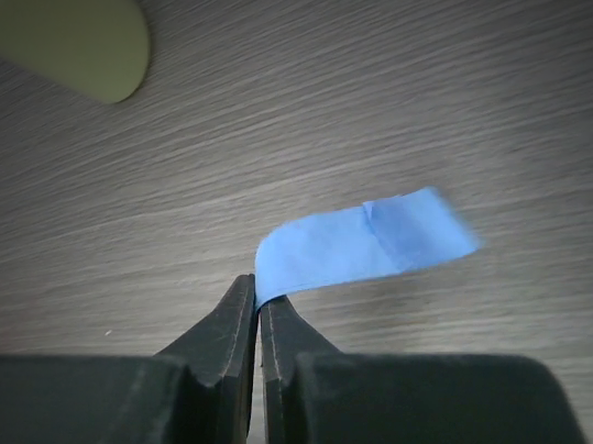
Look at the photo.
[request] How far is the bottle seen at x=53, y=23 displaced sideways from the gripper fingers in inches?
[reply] left: 3.8 inches
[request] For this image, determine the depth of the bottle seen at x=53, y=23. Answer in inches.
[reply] 7.9 inches
